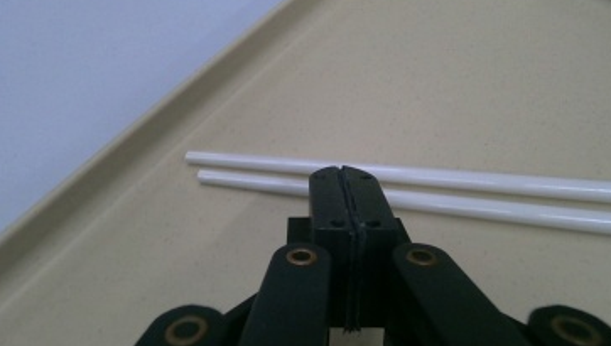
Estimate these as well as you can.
Question: how far away is the chopsticks at x=492, y=181 from pixel x=574, y=205
Round it.
Answer: approx. 3 centimetres

Question: how far away is pixel x=102, y=289 from pixel x=188, y=75
Round it.
Answer: approx. 8 centimetres

Question: how far away is pixel x=314, y=156 from pixel x=291, y=9
Round it.
Answer: approx. 6 centimetres

Question: how far away is pixel x=292, y=166 from pixel x=333, y=107
Round it.
Answer: approx. 3 centimetres

Question: Depth to the chopsticks at x=492, y=181, please. Round it.
Answer: approx. 12 centimetres

Question: If I'm looking through this camera, how far away is pixel x=314, y=156? Round it.
Answer: approx. 12 centimetres

